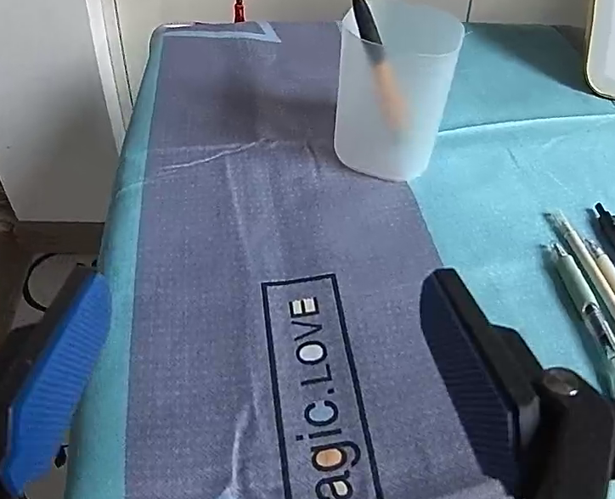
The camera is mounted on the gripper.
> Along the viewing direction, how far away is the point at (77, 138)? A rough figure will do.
It's roughly 73 centimetres from the lens.
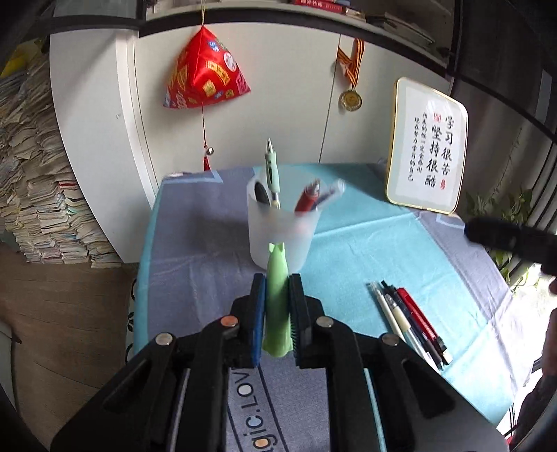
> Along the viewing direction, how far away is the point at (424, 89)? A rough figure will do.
It's roughly 27 centimetres from the lens.
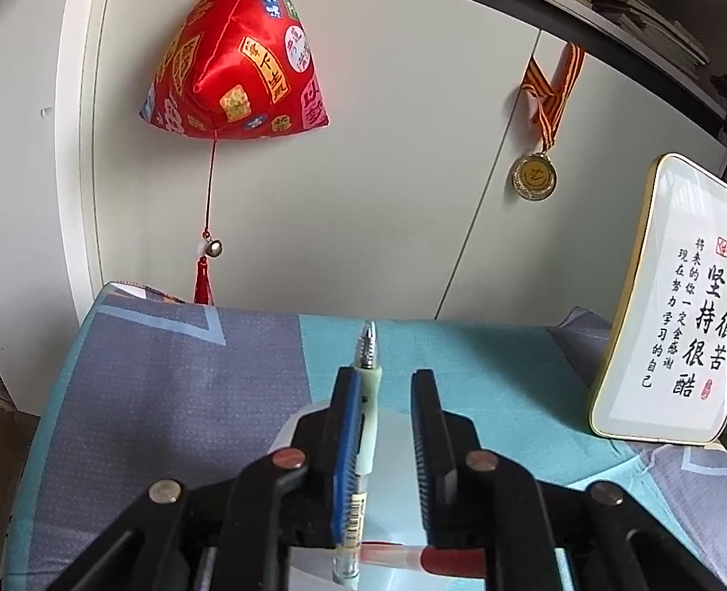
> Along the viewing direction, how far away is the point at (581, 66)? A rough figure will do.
It's roughly 43 centimetres from the lens.
